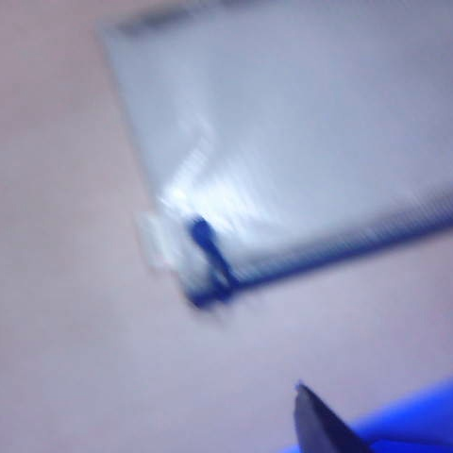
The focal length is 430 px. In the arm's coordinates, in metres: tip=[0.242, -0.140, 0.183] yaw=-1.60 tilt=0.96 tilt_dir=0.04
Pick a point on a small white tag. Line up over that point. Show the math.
Small white tag: at (159, 244)
Spot straight below the gripper: (181, 421)
Offset right in the picture: about -0.016 m
Offset up in the picture: about 0.109 m
Picture right, in the arm's axes = (cos(yaw), sin(yaw)) = (cos(-1.60), sin(-1.60)) = (-0.029, -1.000)
Picture up, in the arm's axes = (-sin(yaw), cos(yaw)) = (1.000, -0.029)
Move = offset right * picture right + offset up * picture up = -0.016 * (-0.029, -1.000) + 0.109 * (1.000, -0.029) = (0.109, 0.013) m
Goal = tip + move = (0.242, -0.140) + (0.109, 0.013) = (0.351, -0.127) m
Length of the move = sqrt(0.109^2 + 0.013^2) = 0.110 m
Lined up before the move (within 0.02 m)? 0.110 >= 0.02, so no
